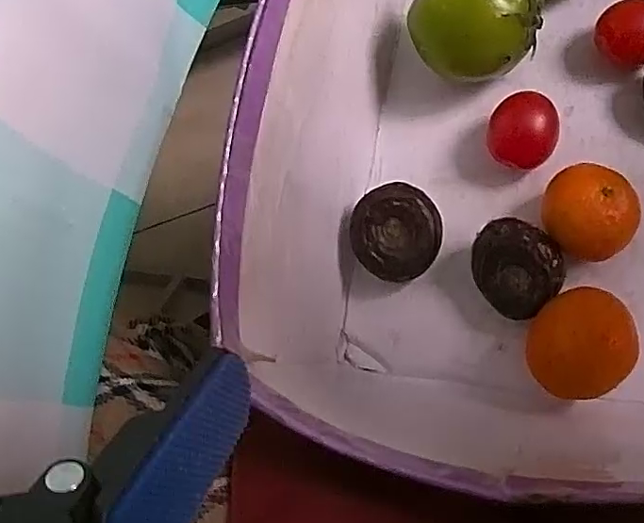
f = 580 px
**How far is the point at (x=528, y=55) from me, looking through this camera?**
24.6 cm.

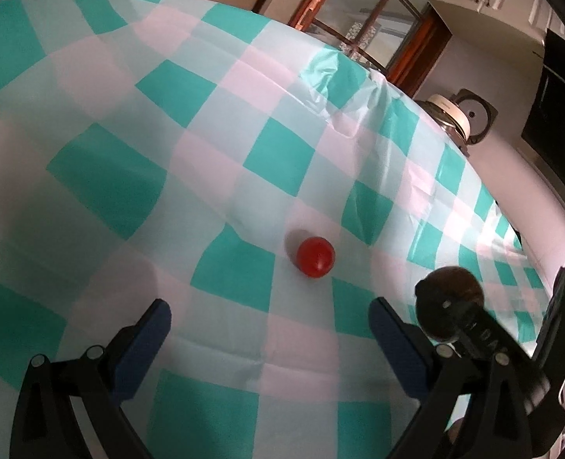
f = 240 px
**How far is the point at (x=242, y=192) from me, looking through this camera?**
19.5 cm.

